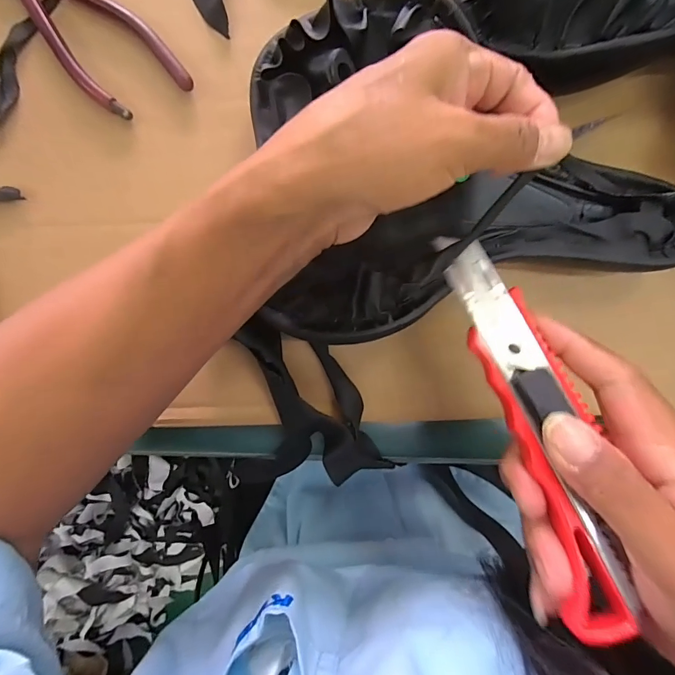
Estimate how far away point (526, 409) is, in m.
0.158
